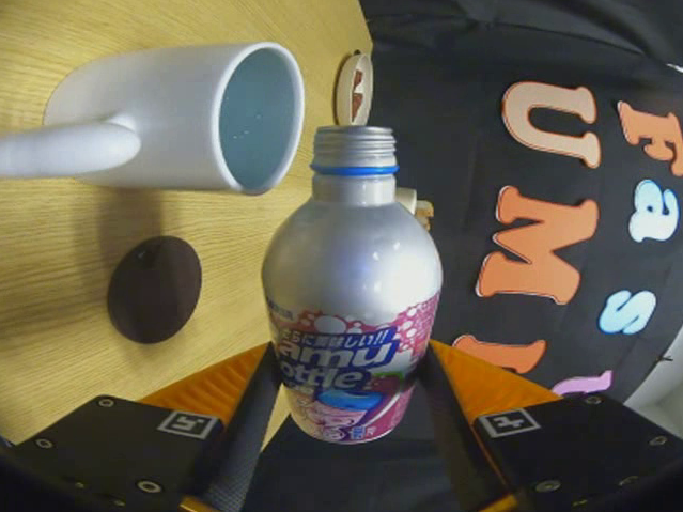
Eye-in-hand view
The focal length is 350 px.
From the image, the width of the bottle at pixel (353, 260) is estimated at 0.060 m.
